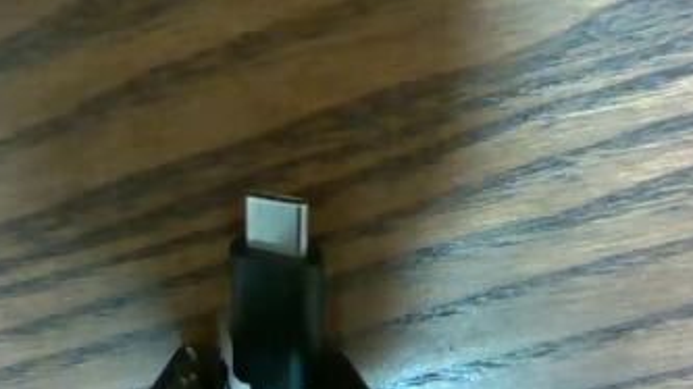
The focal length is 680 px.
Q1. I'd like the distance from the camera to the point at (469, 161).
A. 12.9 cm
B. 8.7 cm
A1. B.

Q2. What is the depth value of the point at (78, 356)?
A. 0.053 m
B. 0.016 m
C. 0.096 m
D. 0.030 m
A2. C.

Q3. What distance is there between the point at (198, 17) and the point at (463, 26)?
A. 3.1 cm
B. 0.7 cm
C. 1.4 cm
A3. A.

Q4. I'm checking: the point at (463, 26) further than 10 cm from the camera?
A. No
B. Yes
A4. A.

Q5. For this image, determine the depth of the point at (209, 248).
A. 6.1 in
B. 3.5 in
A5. B.

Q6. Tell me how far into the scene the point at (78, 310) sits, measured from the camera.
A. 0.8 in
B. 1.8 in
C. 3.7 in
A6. C.

